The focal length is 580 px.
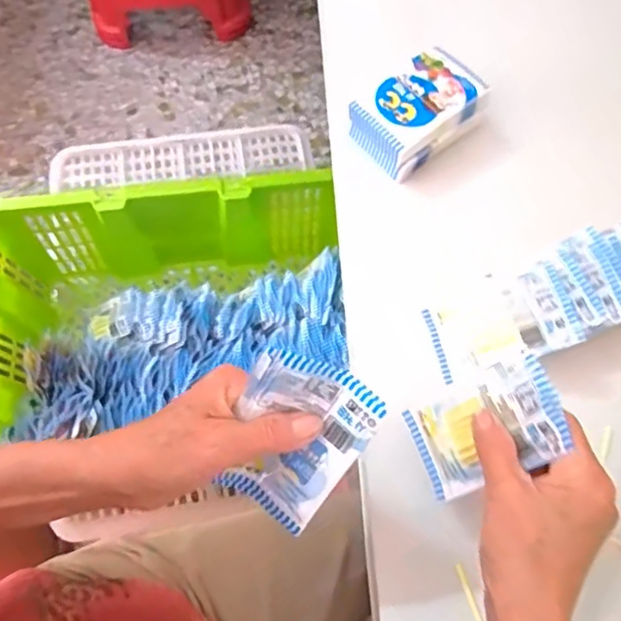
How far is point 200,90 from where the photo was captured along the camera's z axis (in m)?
1.374

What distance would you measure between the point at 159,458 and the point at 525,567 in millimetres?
192

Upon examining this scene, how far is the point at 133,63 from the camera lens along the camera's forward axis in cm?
141.1

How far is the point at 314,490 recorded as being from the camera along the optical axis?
1.101 ft

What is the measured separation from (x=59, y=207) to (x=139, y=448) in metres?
0.498

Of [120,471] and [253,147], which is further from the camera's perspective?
[253,147]

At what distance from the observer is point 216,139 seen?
0.962 metres

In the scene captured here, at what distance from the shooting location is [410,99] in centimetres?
49.2

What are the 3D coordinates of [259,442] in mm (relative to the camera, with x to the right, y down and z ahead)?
(-28, 72, 319)

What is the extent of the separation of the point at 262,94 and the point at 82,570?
1.165m

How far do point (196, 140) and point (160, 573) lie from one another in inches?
27.59

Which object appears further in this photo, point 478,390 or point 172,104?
point 172,104

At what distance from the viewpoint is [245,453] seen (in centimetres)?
31.7

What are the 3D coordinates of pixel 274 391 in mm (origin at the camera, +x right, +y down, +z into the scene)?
(-20, 44, 321)

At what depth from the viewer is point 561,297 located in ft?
1.415

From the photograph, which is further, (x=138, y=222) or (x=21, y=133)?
(x=21, y=133)

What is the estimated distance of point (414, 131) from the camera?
481 millimetres

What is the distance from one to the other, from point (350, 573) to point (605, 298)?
1.055 ft

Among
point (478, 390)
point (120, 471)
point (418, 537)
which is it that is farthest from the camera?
point (418, 537)

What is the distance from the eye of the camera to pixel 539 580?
0.282 m

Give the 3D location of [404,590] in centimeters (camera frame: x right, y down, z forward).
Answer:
(6.4, 19.1, 39.9)

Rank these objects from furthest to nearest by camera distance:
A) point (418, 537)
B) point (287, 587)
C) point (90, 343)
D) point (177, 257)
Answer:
1. point (177, 257)
2. point (90, 343)
3. point (287, 587)
4. point (418, 537)

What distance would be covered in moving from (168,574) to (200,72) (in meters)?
1.226
